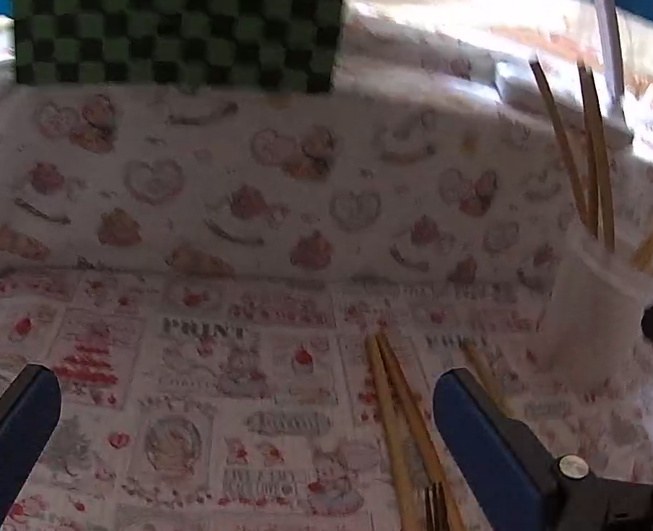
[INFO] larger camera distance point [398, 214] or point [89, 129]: point [398, 214]
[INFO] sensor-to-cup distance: 250 millimetres
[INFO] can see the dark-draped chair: false
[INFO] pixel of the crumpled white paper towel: not in frame
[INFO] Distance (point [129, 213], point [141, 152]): 43 millimetres
